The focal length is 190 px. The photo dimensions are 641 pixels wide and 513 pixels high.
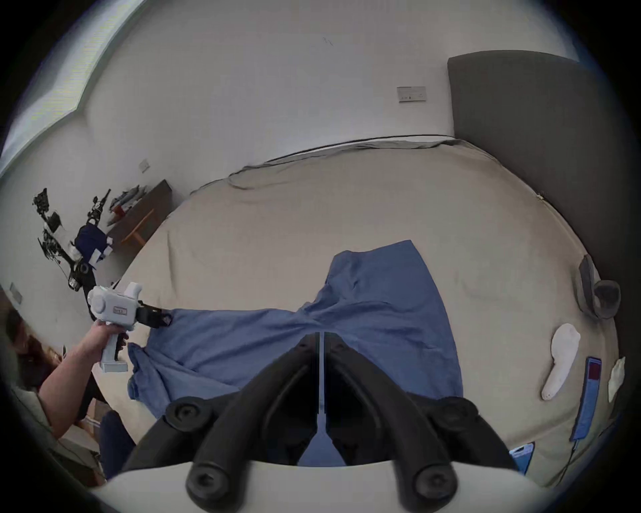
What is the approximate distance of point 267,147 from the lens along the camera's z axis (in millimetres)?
1088

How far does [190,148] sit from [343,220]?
1.424 metres

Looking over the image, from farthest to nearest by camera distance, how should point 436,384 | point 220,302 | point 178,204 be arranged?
point 178,204
point 220,302
point 436,384

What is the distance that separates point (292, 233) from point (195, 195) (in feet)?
3.922

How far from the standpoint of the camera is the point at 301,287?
35.9 centimetres

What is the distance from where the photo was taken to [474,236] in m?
0.317

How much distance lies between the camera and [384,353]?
0.763ft

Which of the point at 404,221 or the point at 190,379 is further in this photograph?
the point at 404,221

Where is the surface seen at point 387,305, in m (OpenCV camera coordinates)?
(0.104, 0.075, 0.277)

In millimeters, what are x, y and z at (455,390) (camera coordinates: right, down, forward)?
(174, 172, 163)

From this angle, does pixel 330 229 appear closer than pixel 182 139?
Yes

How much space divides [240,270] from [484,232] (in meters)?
0.578

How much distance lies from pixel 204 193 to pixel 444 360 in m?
1.474

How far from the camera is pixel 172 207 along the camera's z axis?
1514 millimetres

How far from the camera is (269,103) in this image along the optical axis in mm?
866

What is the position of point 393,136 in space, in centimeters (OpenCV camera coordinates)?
(44.4, -73.5, 95.0)

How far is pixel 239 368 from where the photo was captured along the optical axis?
0.266 meters

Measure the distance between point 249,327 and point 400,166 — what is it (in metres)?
0.696

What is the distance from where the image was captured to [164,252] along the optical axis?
671mm

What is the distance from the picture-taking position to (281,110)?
89.7 centimetres

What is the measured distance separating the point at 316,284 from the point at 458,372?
0.917 feet

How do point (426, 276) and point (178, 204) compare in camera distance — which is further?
point (178, 204)

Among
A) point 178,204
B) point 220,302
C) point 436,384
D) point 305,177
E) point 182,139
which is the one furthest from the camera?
point 178,204
